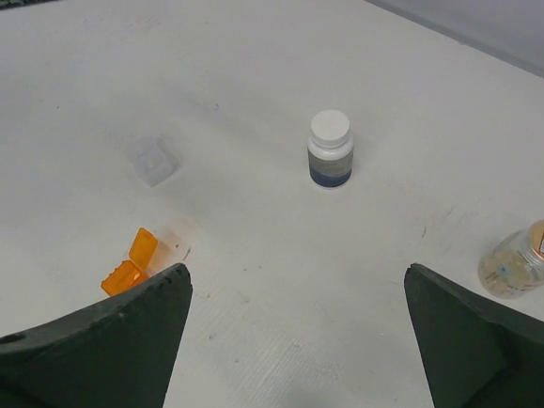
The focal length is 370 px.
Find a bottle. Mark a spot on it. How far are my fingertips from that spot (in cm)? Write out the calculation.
Where the fingertips would meet: at (298, 271), depth ~ 14.9 cm
Bottle: at (531, 258), depth ~ 29.5 cm
Forward = object depth - fingertip depth = 29.5 - 14.9 = 14.6 cm
Right of the fingertips ~ 18.8 cm
Down from the fingertips ~ 0.7 cm
Total distance = sqrt(forward**2 + right**2 + down**2) = sqrt(14.6**2 + 18.8**2 + 0.7**2) = 23.8 cm
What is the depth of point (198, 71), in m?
0.529
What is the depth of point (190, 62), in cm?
53.9
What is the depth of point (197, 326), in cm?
37.7
